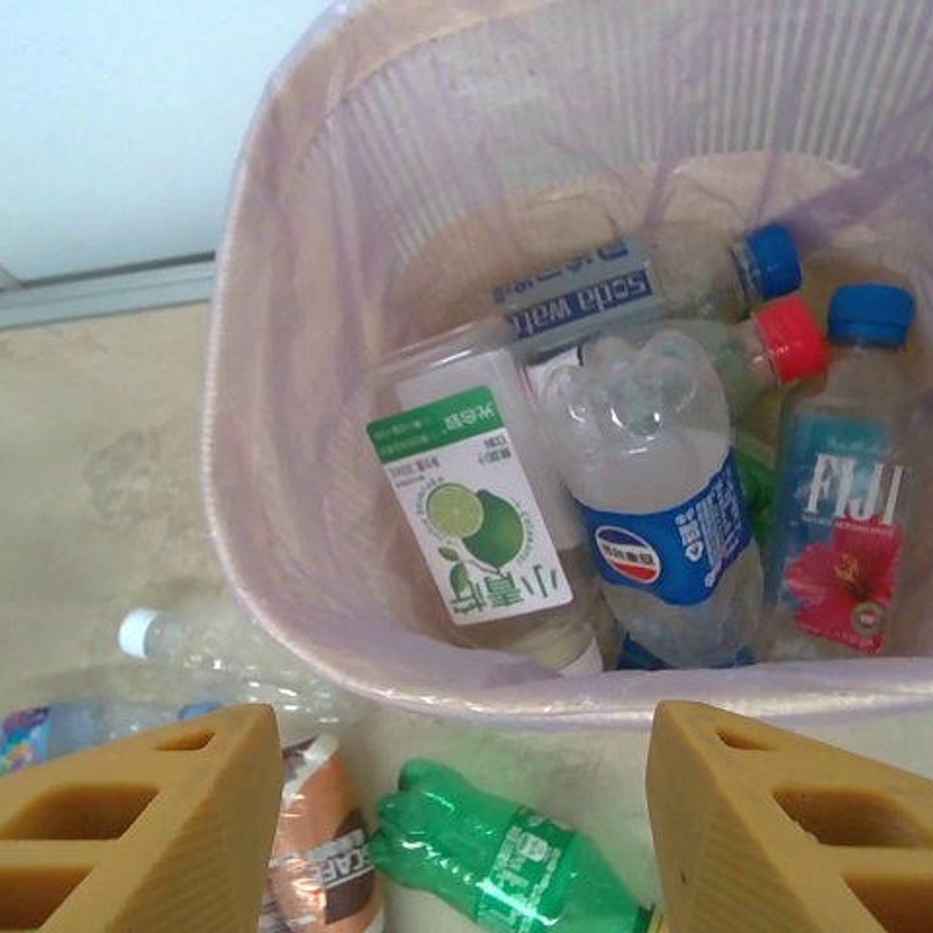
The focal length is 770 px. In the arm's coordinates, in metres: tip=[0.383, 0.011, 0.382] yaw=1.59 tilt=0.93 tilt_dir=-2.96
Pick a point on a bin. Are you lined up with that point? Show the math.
Bin: pixel (440, 146)
Spot straight below the gripper: (614, 806)
Error right in the picture ≈ -0.038 m
Error up in the picture ≈ 0.242 m
Picture right, in the arm's axes = (cos(yaw), sin(yaw)) = (cos(1.59), sin(1.59)) = (-0.019, 1.000)
Picture up, in the arm's axes = (-sin(yaw), cos(yaw)) = (-1.000, -0.019)
Move = error right × picture right + error up × picture up = -0.038 × (-0.019, 1.000) + 0.242 × (-1.000, -0.019) = (-0.241, -0.043) m
Goal = tip + move = (0.383, 0.011) + (-0.241, -0.043) = (0.142, -0.032) m
Length of the move = √((-0.241)² + (-0.043)²) = 0.245 m
Lined up (within 0.02 m)? 0.245 ≥ 0.02, so no
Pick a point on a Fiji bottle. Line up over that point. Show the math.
Fiji bottle: pixel (850, 436)
Spot straight below the gripper: (614, 806)
Error right in the picture ≈ 0.112 m
Error up in the picture ≈ 0.130 m
Picture right, in the arm's axes = (cos(yaw), sin(yaw)) = (cos(1.59), sin(1.59)) = (-0.019, 1.000)
Picture up, in the arm's axes = (-sin(yaw), cos(yaw)) = (-1.000, -0.019)
Move = error right × picture right + error up × picture up = 0.112 × (-0.019, 1.000) + 0.130 × (-1.000, -0.019) = (-0.132, 0.110) m
Goal = tip + move = (0.383, 0.011) + (-0.132, 0.110) = (0.251, 0.121) m
Length of the move = √((-0.132)² + 0.110²) = 0.172 m
Lined up already (within 0.02 m)? 0.172 ≥ 0.02, so no
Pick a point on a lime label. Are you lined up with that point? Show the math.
Lime label: pixel (449, 457)
Spot straight below the gripper: (614, 806)
Error right in the picture ≈ -0.042 m
Error up in the picture ≈ 0.117 m
Picture right, in the arm's axes = (cos(yaw), sin(yaw)) = (cos(1.59), sin(1.59)) = (-0.019, 1.000)
Picture up, in the arm's axes = (-sin(yaw), cos(yaw)) = (-1.000, -0.019)
Move = error right × picture right + error up × picture up = -0.042 × (-0.019, 1.000) + 0.117 × (-1.000, -0.019) = (-0.116, -0.044) m
Goal = tip + move = (0.383, 0.011) + (-0.116, -0.044) = (0.267, -0.033) m
Length of the move = √((-0.116)² + (-0.044)²) = 0.124 m
Lined up (within 0.02 m)? 0.124 ≥ 0.02, so no
